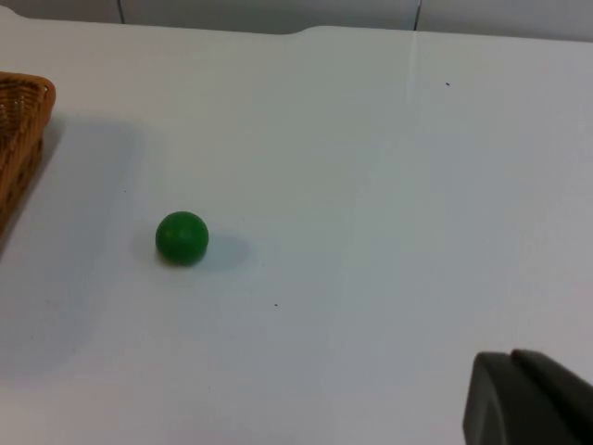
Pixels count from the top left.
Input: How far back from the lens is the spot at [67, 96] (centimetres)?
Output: about 62.9 cm
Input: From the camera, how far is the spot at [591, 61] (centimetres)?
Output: about 70.0 cm
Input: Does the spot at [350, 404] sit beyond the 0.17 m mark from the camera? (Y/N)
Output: Y
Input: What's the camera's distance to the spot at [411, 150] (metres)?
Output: about 0.583 m
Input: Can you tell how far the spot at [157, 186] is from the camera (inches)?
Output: about 21.3 in
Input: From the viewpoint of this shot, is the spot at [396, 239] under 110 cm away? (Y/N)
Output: Y
